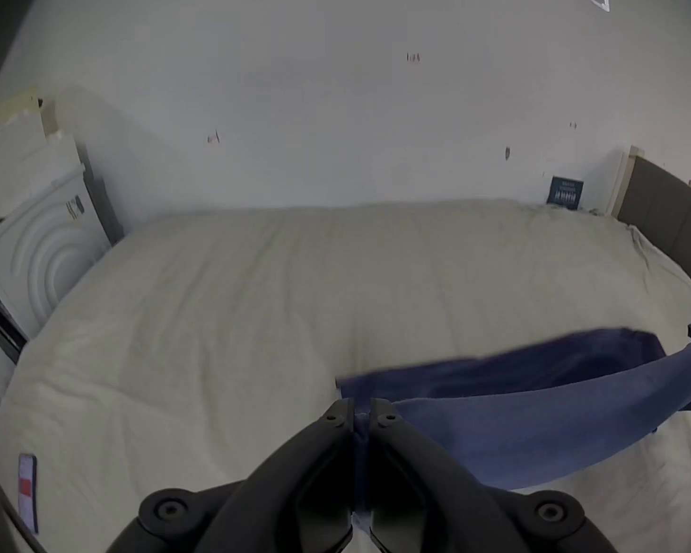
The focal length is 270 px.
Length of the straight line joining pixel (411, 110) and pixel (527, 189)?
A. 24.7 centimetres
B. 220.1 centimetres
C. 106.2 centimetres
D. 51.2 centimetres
D. 51.2 centimetres
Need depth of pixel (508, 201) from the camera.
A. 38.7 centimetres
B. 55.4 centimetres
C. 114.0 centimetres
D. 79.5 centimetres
D. 79.5 centimetres
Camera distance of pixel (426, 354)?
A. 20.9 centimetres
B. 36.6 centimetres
B. 36.6 centimetres
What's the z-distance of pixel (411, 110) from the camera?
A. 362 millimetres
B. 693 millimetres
B. 693 millimetres
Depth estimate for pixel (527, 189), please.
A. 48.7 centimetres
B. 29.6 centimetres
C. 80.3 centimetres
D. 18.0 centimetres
C. 80.3 centimetres
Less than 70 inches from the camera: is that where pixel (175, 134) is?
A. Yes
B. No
A. Yes
